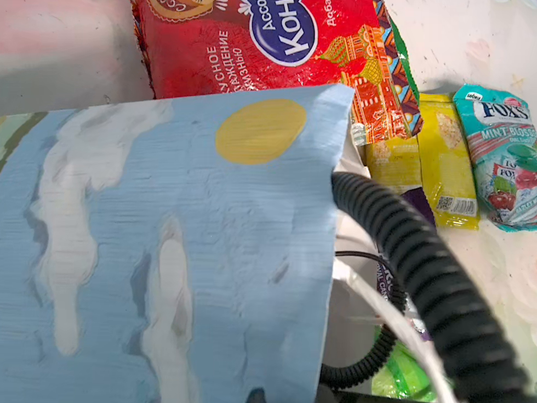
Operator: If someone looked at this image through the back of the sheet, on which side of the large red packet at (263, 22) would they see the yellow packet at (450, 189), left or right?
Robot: Left
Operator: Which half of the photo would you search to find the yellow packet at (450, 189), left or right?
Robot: Right
